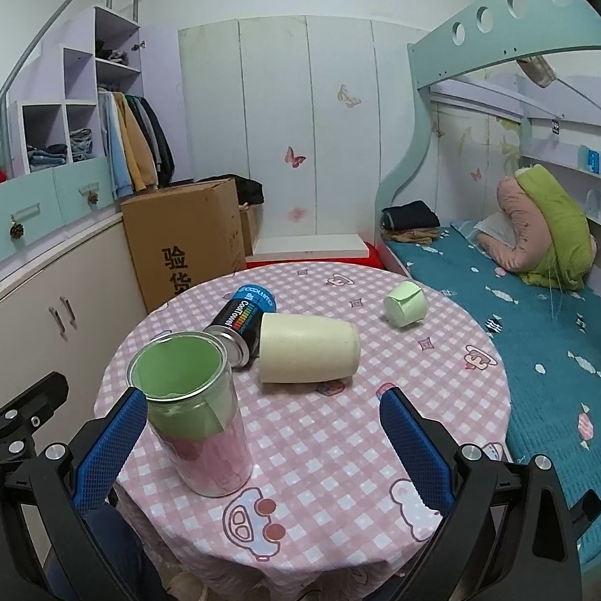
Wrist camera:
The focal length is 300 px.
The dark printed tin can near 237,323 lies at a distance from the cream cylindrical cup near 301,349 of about 90 millimetres.
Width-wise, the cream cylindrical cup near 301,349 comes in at 72 millimetres.
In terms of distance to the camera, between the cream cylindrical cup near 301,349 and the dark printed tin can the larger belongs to the dark printed tin can.
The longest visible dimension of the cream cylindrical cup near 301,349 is 104 millimetres.
